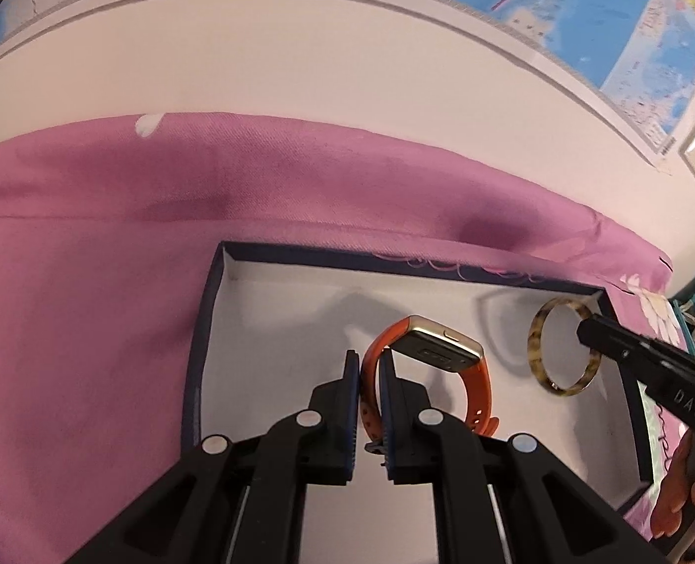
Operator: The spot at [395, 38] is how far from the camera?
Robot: The spot at [395, 38] sits about 0.145 meters away.
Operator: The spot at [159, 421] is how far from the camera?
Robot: The spot at [159, 421] sits about 0.114 meters away.
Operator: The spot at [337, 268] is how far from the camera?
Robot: The spot at [337, 268] sits about 0.161 meters away.
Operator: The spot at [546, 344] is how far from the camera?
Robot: The spot at [546, 344] sits about 0.185 meters away.
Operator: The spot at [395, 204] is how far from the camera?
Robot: The spot at [395, 204] sits about 0.230 meters away.
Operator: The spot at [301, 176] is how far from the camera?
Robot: The spot at [301, 176] sits about 0.207 meters away.
